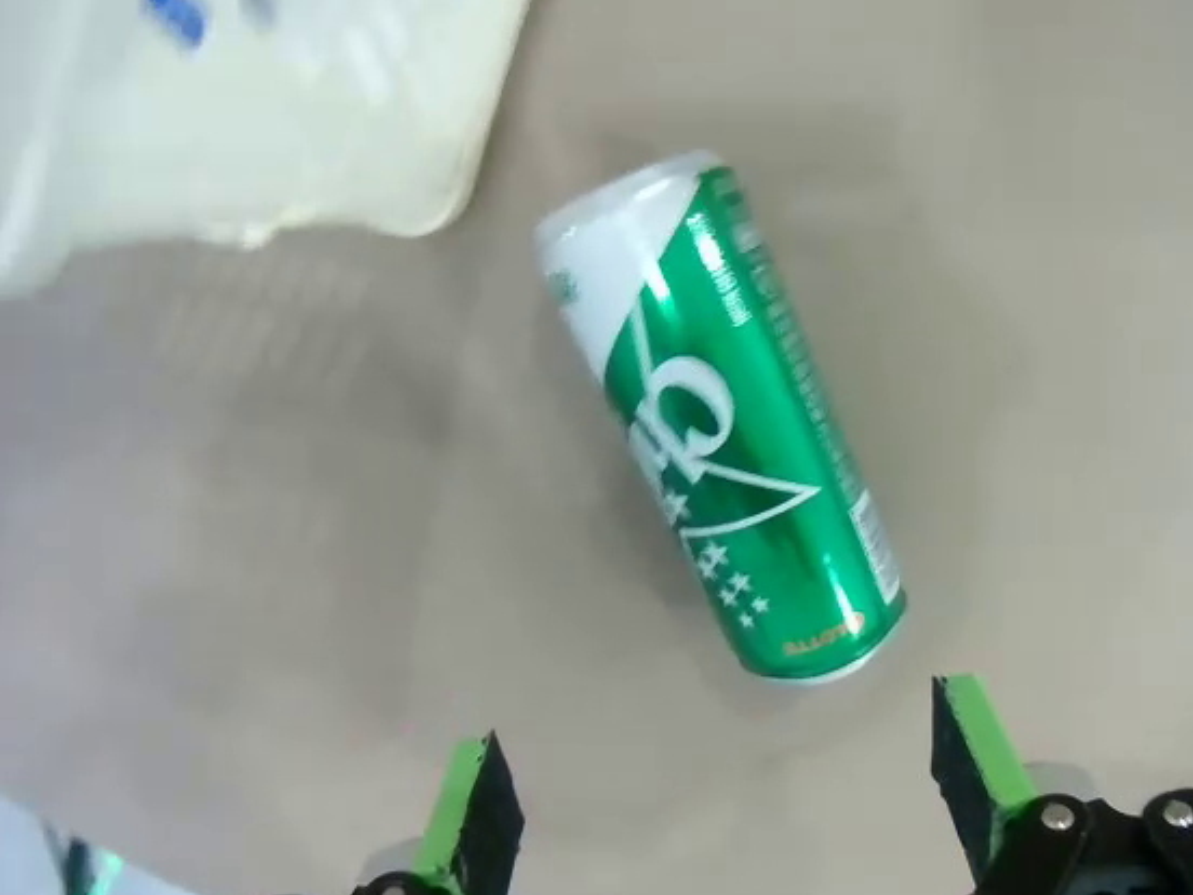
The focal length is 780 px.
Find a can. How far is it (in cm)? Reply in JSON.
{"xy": [660, 271], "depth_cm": 16.7}
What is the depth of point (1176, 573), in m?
0.26
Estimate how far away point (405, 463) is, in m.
0.22
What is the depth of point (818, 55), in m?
0.20
